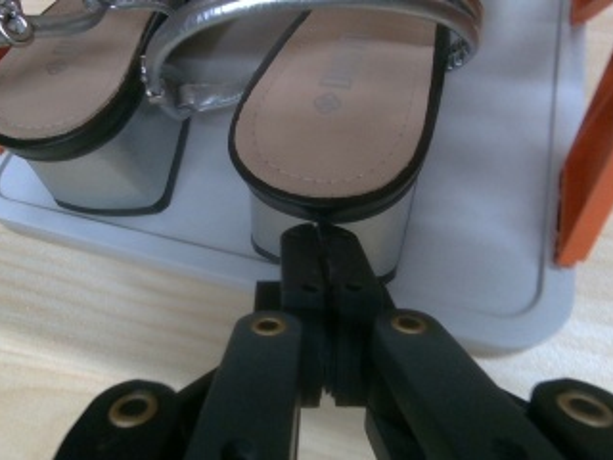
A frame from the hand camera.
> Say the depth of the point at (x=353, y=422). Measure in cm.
13
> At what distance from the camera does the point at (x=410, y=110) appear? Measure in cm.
10
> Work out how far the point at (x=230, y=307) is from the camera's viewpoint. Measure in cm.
15
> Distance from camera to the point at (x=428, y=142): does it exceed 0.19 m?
No.
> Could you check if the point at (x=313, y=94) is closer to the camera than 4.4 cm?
No.
